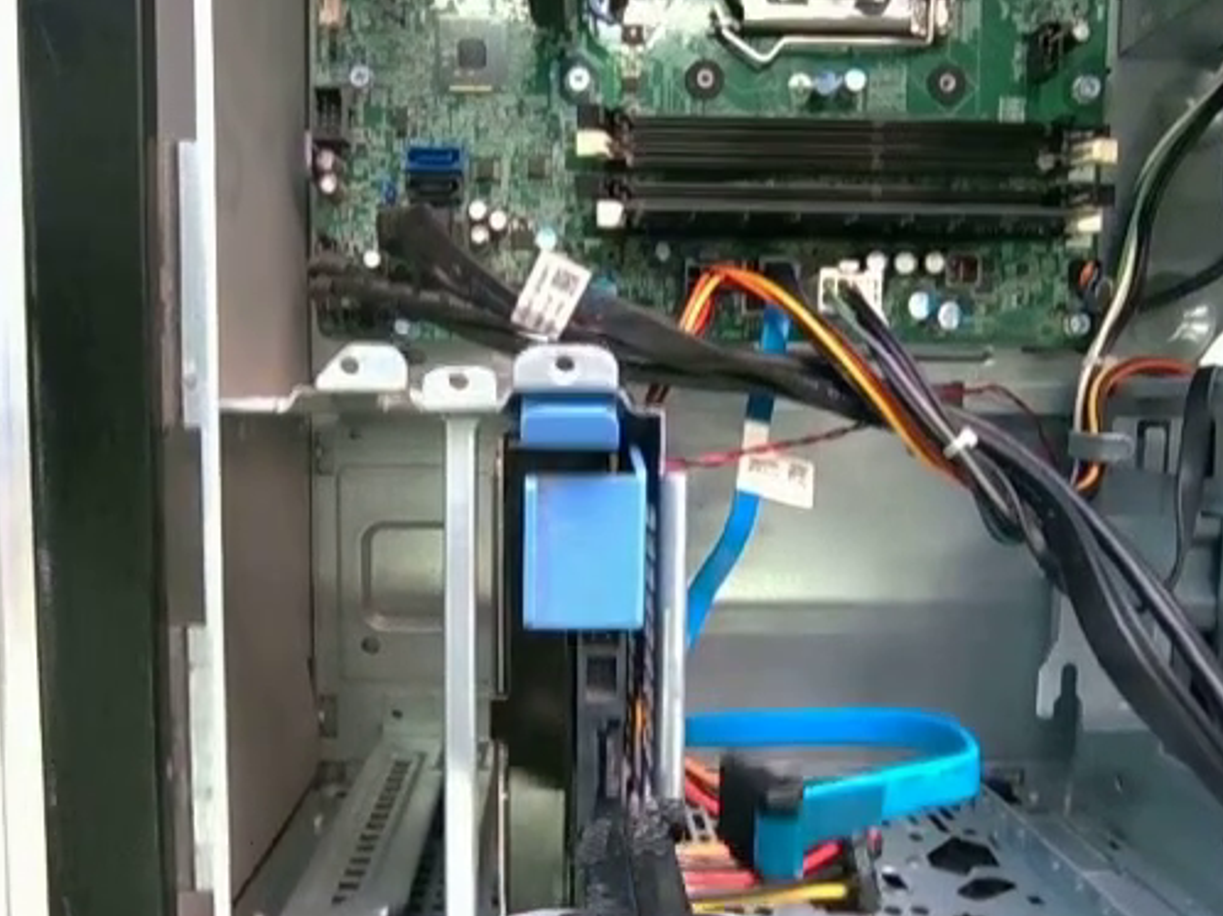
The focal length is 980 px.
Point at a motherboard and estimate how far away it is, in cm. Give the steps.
Location: (821, 84)
Edge pixels: (313, 114), (1101, 114)
Size in pixels = 1101 - 313 = 788 px
Actual size ≈ 24.0 cm
Depth = focal length * actual size / size in pixels = 980 * 24.0 / 788 = 29.8 cm
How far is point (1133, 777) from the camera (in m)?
0.29
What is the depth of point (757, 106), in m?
0.30
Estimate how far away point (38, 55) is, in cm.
14.2
